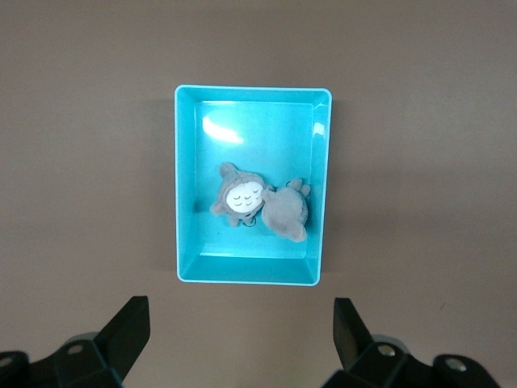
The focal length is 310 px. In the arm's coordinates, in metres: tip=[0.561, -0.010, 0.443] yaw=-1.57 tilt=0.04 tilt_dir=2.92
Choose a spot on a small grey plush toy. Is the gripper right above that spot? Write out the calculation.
Small grey plush toy: at (284, 210)
Where the gripper would land: (257, 204)
Error right in the image ~ 0.047 m
Error up in the image ~ -0.010 m
Image right, in the arm's axes = (cos(yaw), sin(yaw)) = (cos(-1.57), sin(-1.57)) = (0.001, -1.000)
Image up, in the arm's axes = (-sin(yaw), cos(yaw)) = (1.000, 0.001)
Move = error right * image right + error up * image up = 0.047 * (0.001, -1.000) + (-0.010) * (1.000, 0.001) = (-0.010, -0.047) m
Goal = tip + move = (0.561, -0.010) + (-0.010, -0.047) = (0.551, -0.057) m
Distance to move = sqrt((-0.010)**2 + (-0.047)**2) = 0.048 m
Lined up (within 0.02 m)? 0.048 >= 0.02, so no
